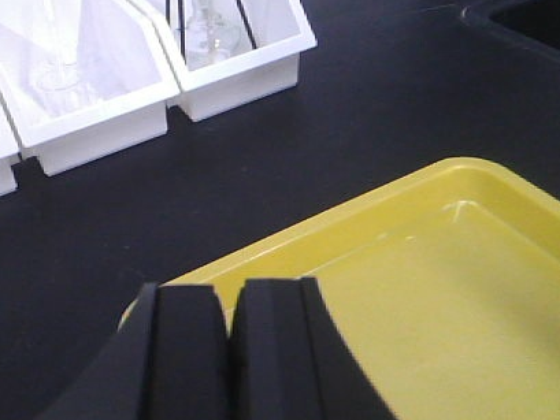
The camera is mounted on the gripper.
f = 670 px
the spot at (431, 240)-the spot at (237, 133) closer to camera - the spot at (431, 240)
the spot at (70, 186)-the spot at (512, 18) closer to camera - the spot at (70, 186)
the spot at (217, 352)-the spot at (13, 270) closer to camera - the spot at (217, 352)
